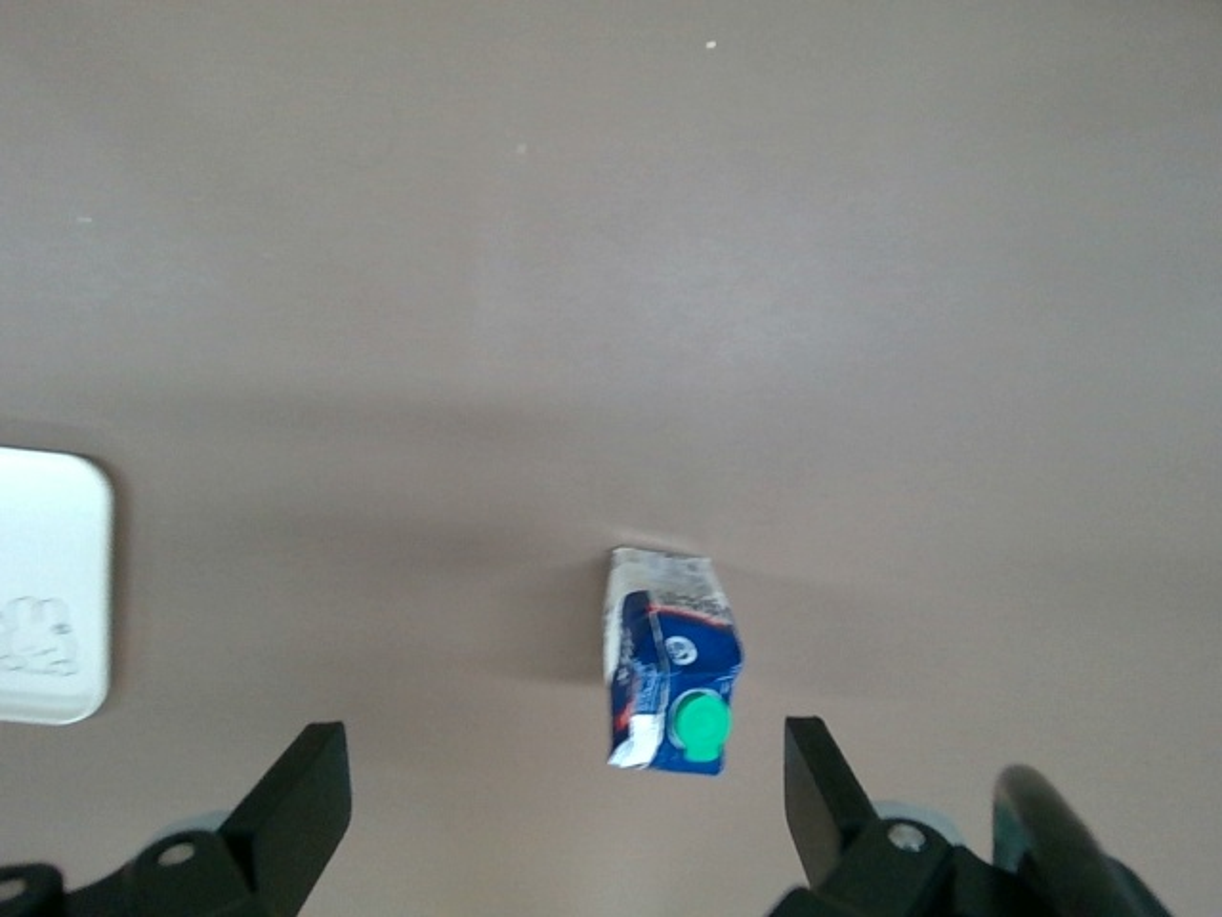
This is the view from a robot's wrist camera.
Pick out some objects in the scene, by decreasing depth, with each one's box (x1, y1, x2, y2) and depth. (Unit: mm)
- white plastic box: [0, 447, 113, 724]; 570 mm
- blue milk carton: [603, 546, 743, 776]; 409 mm

